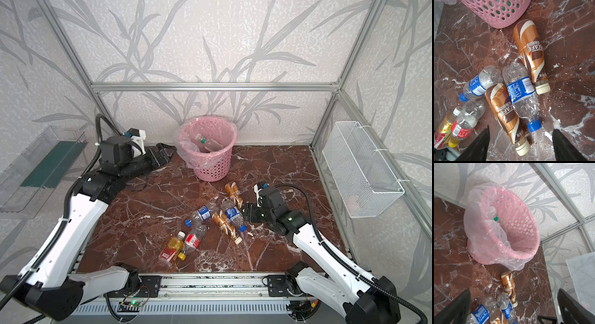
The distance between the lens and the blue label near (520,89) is 20.9 cm.
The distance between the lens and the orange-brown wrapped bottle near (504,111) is 20.7 cm.
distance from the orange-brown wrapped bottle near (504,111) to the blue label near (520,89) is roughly 5.9 cm
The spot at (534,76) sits 20.5 cm from the camera.
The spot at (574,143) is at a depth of 17.9 cm.
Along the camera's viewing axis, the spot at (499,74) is 27.8 cm out.
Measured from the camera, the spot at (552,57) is 22.7 cm away.
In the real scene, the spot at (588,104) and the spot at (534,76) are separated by 12.3 cm, point to point.
